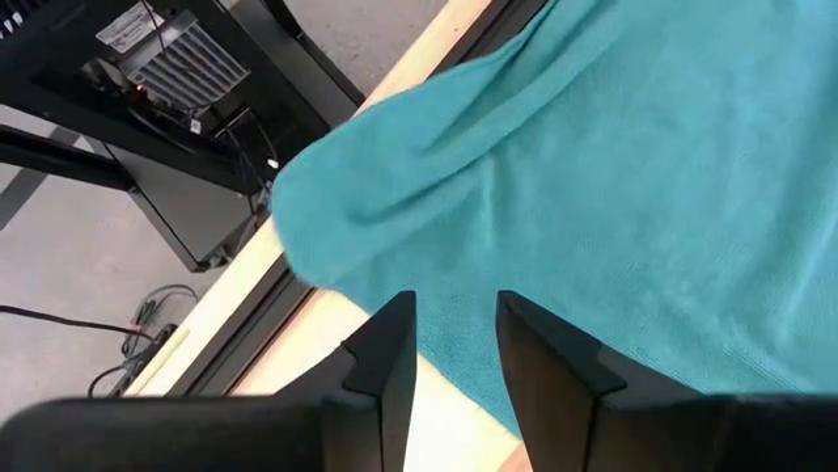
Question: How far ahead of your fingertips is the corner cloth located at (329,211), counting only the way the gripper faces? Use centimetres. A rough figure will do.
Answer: 11

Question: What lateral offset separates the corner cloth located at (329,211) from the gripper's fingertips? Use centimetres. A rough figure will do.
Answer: left by 6

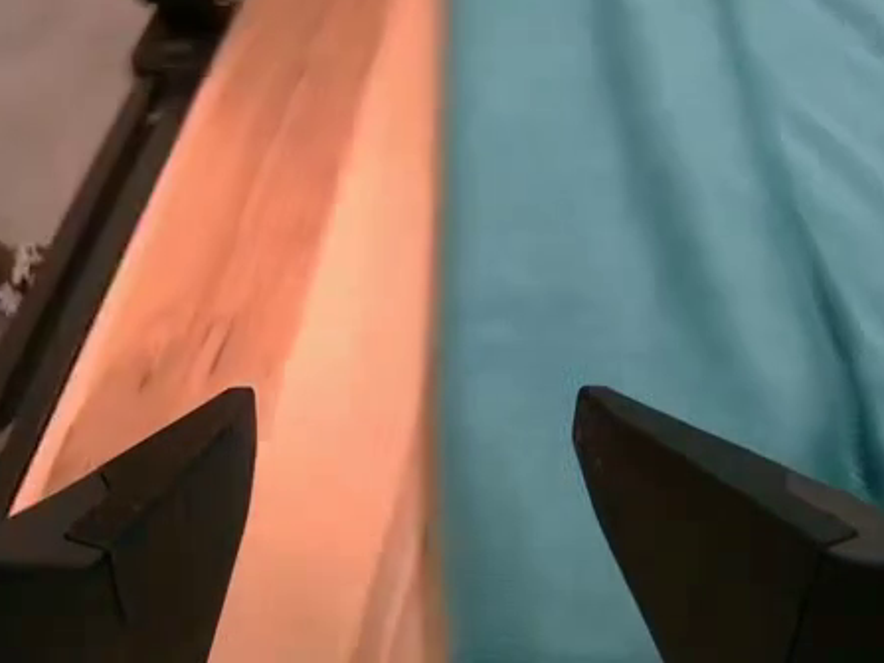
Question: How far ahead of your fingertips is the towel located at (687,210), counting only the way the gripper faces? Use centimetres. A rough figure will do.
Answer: 9

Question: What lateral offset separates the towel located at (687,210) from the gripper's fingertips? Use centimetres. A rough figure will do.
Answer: right by 8

